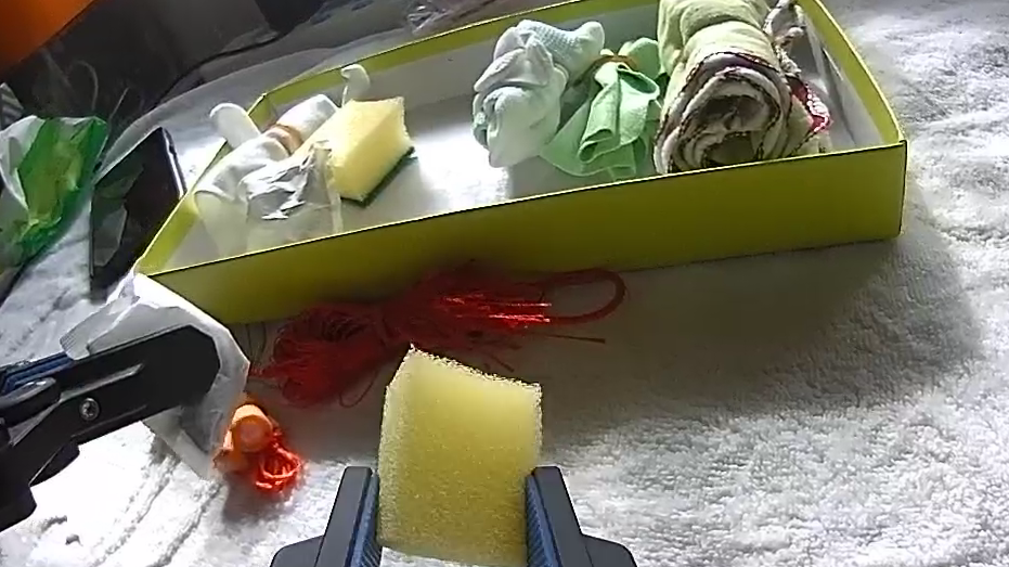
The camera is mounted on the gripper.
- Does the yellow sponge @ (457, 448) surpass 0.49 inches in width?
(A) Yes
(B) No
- (A)
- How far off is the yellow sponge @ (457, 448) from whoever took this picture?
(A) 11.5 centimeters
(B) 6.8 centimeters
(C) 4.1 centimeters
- (A)
